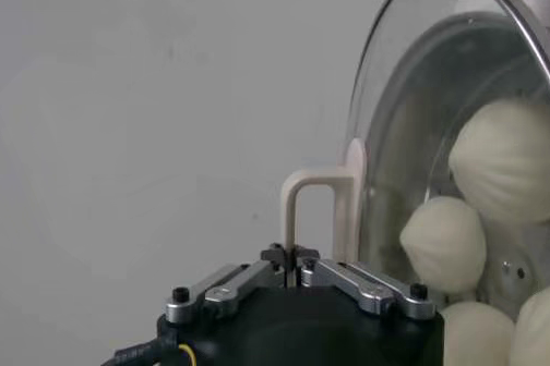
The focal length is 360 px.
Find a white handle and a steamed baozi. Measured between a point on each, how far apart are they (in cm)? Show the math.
White handle: at (343, 177), depth ≈ 23.0 cm
Steamed baozi: at (442, 236), depth ≈ 27.2 cm
Difference in the image plane ≈ 9.6 cm
Depth difference = 27.2 - 23.0 = 4.2 cm
Distance = √(difference in the image plane² + depth difference²) = √(9.6² + 4.2²) = 10.5 cm
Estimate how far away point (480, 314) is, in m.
0.239
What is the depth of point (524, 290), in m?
0.226
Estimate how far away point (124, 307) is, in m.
0.566
